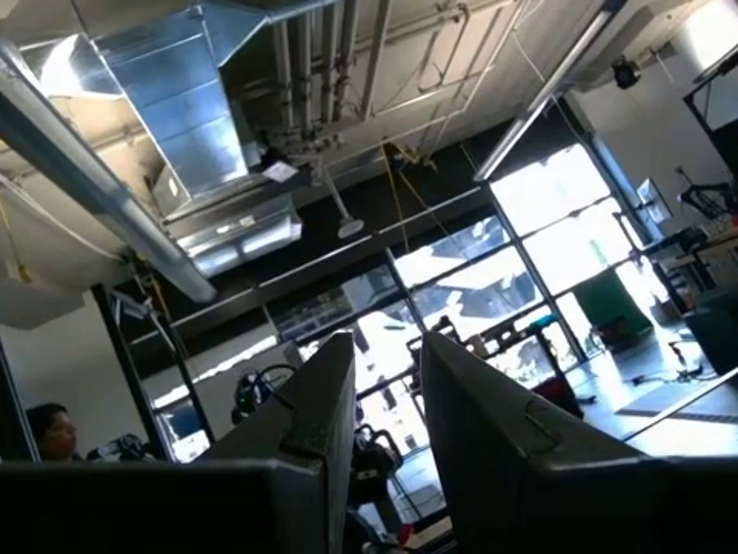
distance camera the surface at (77, 305)
No need to be exact. Use a full sentence.

From where the picture was taken, the surface at (77, 305) is about 13 feet away.

For this image, is the camera closer to the surface at (494, 251) or not, when compared with the surface at (151, 23)?

No

So how far away from us is the surface at (289, 156) in this picture? No need to be exact. Use a full sentence.

The z-distance from the camera to the surface at (289, 156) is 12 feet.

Can you see whether the surface at (17, 166) or the surface at (169, 80) is farther from the camera? Use a full sentence.

Between the surface at (169, 80) and the surface at (17, 166), the one that lies farther from the camera is the surface at (17, 166).

what is distance of the surface at (451, 206) to the camera
No need to be exact. Use a full sentence.

The camera sees the surface at (451, 206) at a depth of 16 feet.

Distance, the surface at (17, 166) to the surface at (151, 23)? No need to be exact. Use a full sentence.

The direct distance between the surface at (17, 166) and the surface at (151, 23) works out to 5 feet.

